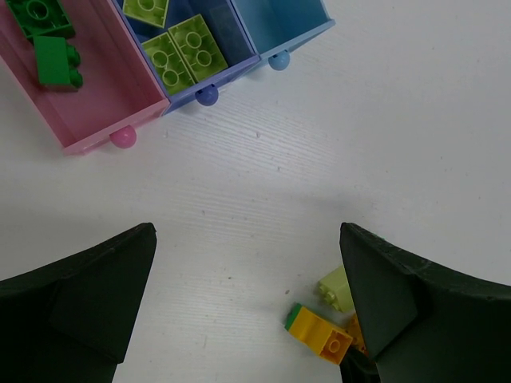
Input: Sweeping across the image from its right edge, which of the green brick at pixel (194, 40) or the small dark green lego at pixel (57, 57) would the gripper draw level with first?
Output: the green brick
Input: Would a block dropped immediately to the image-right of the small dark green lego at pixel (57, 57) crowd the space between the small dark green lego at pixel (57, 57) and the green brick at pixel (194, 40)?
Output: yes
